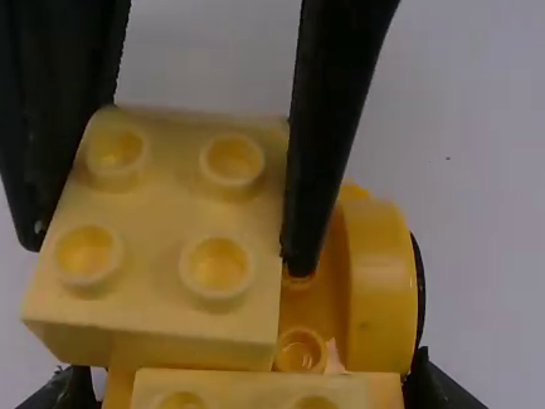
Looking at this photo, is the spot at pixel [140, 170] or the spot at pixel [455, 252] farther from where the picture was taken?
Answer:
The spot at pixel [455, 252], it's more distant.
camera to the brick at [168, 237] distance pls
(Unit: centimeters)
Answer:
6.8 cm from the camera.
I'm trying to tell which is farther from the camera, the spot at pixel [312, 212] or the spot at pixel [219, 13].
Answer:
The spot at pixel [219, 13] is further.
For this image, determine the depth of the spot at pixel [501, 147]. (Unit: centimeters)
Answer:
That's 14.2 cm.
Which is farther out, the spot at pixel [400, 28] or the spot at pixel [505, 324]?
Answer:
Looks like the spot at pixel [400, 28].
Between the spot at pixel [140, 170] and the spot at pixel [455, 252], how far is it in centimeters?
Answer:
The distance is about 8.3 cm.
